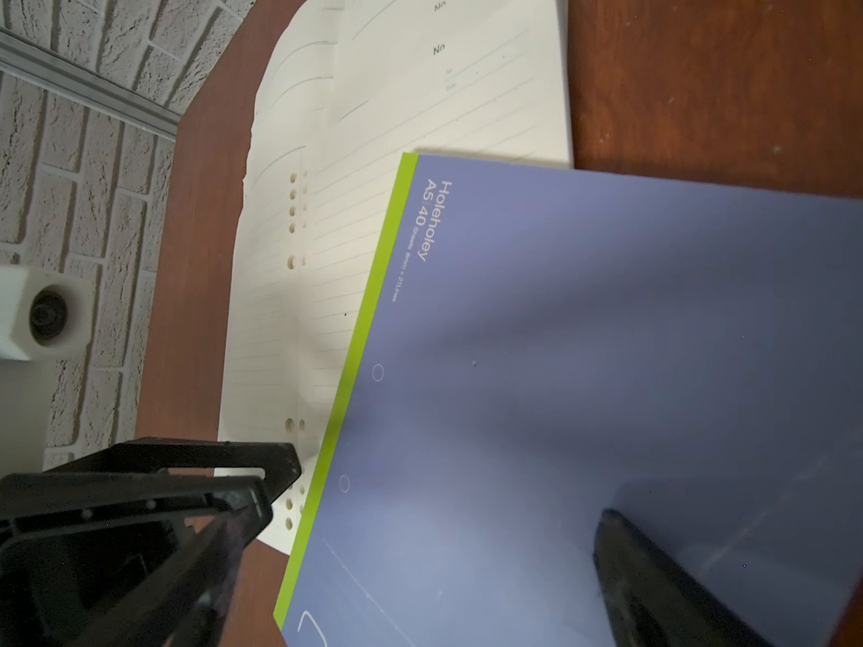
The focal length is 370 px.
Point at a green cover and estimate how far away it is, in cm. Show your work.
Pixel: (407, 168)
Edge pixels: (278, 626), (411, 153)
Span in the image = sqrt((411 - 278)**2 + (626 - 153)**2) = 491 px
Physical span ~ 22.8 cm
Depth = focal length * physical span / span in the image = 370 * 22.8 / 491 = 17.2 cm
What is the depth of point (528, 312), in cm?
11.7
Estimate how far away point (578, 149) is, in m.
0.115
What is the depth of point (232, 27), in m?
0.461
